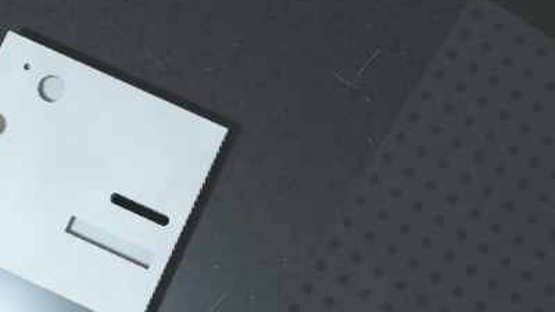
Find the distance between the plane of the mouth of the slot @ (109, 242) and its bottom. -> approx. 0.7cm
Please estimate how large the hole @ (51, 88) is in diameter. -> approx. 1.7cm
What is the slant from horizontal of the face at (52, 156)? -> approx. 0°
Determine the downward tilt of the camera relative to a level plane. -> approx. 81°
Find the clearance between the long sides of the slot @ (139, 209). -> approx. 0.7cm
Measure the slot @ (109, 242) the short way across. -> approx. 1.1cm
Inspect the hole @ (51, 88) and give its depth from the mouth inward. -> approx. 0.7cm
